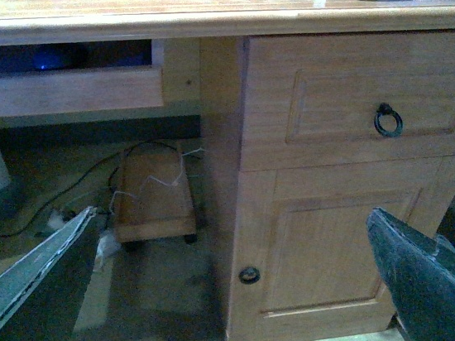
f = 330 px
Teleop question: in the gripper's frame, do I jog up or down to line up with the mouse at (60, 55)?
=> down
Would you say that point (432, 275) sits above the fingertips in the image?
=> no
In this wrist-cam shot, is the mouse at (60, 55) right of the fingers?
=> no
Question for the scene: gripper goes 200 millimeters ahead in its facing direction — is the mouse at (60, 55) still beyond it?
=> yes
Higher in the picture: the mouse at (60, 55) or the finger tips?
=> the mouse at (60, 55)
